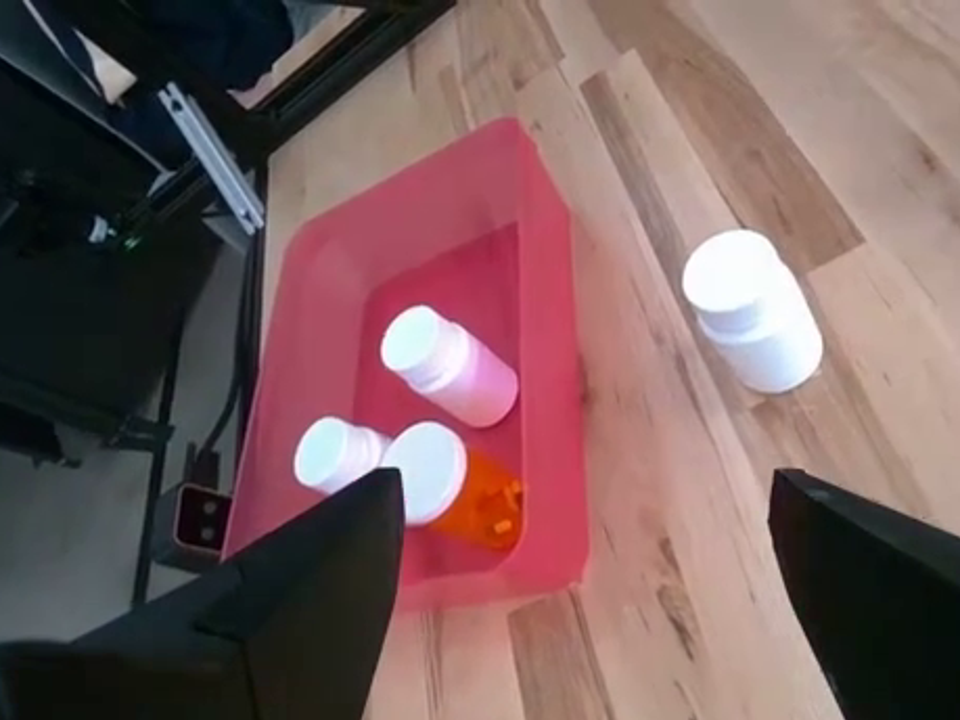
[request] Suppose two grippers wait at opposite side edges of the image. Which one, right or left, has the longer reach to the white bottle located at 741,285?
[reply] Left.
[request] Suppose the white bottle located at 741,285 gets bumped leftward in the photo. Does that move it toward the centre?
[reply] Yes.
